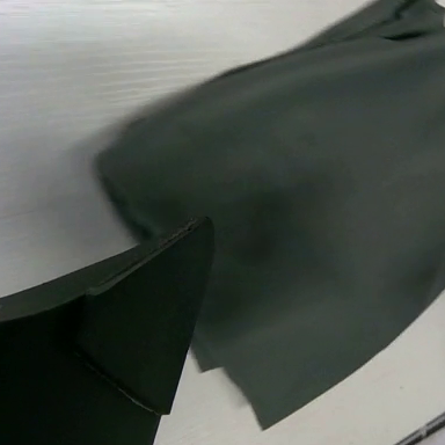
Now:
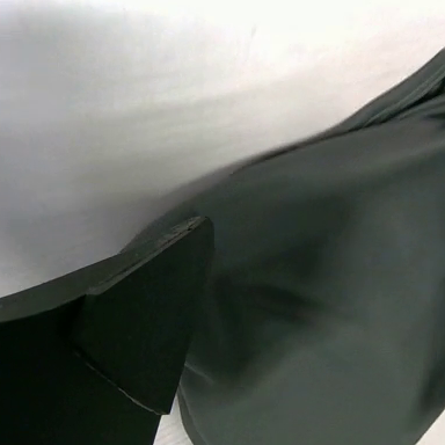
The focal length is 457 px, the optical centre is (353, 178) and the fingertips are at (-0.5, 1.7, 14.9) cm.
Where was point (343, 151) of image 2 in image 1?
[308, 65]
